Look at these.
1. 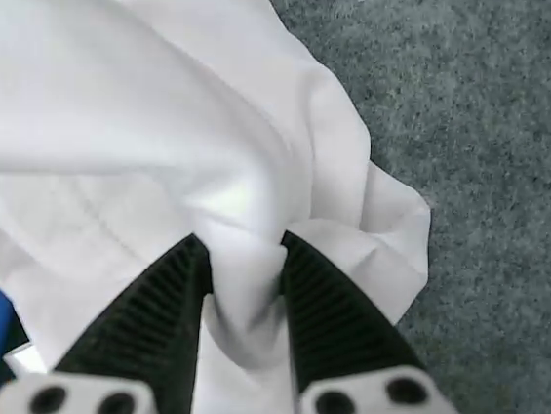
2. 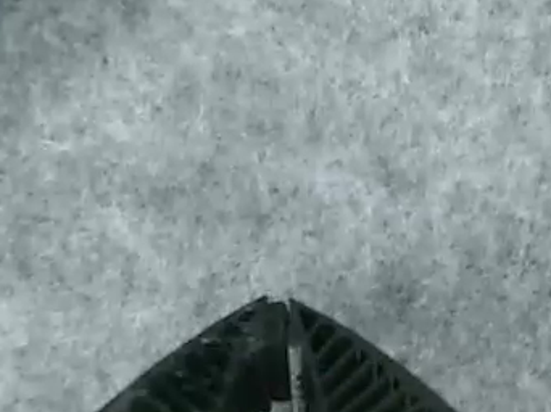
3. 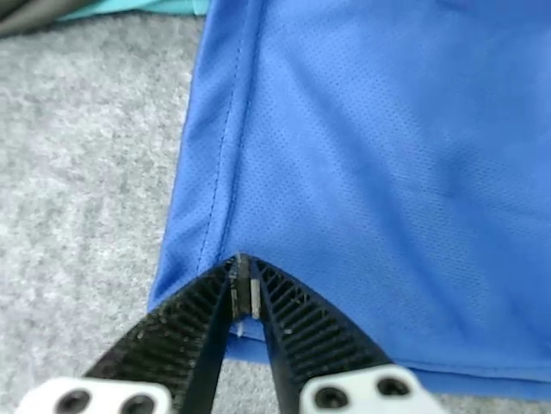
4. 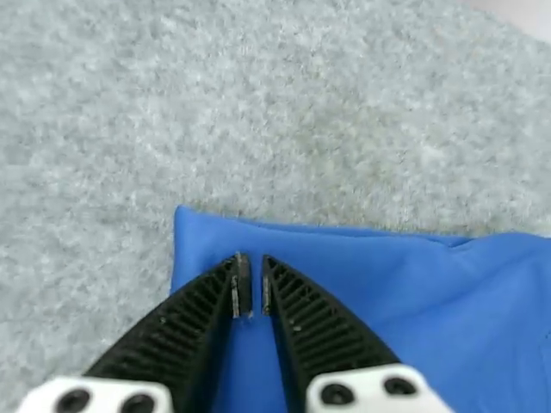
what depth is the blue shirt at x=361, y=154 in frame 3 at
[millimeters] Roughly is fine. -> 134 millimetres
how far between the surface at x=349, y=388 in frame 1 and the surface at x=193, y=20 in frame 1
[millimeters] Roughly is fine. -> 131 millimetres
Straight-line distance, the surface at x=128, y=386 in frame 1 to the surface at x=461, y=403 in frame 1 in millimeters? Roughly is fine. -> 152 millimetres
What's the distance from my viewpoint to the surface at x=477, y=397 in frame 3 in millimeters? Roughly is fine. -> 141 millimetres
